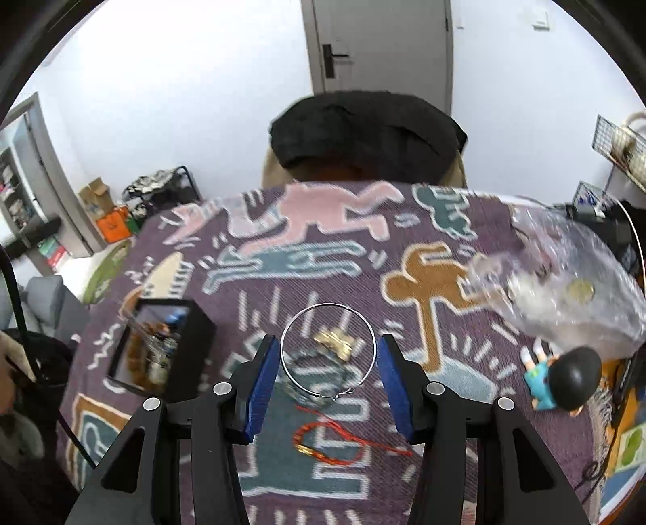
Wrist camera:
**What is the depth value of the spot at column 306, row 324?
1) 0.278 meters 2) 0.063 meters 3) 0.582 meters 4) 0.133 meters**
1) 0.278 meters

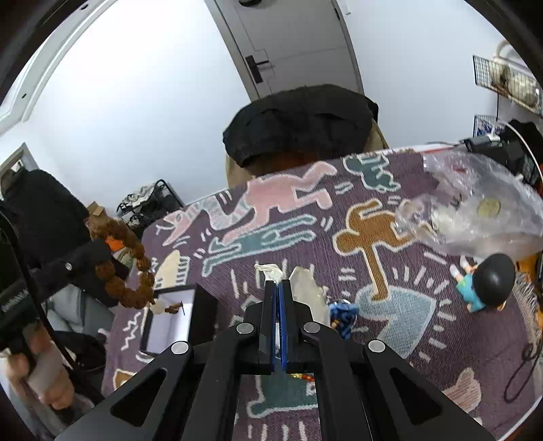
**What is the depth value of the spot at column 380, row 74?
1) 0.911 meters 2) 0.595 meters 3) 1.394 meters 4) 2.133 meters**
1) 0.911 meters

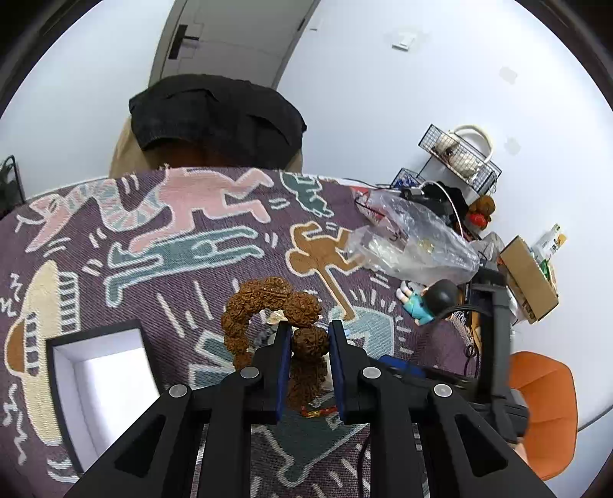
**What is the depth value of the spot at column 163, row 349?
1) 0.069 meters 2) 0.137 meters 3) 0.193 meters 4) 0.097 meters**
3) 0.193 meters

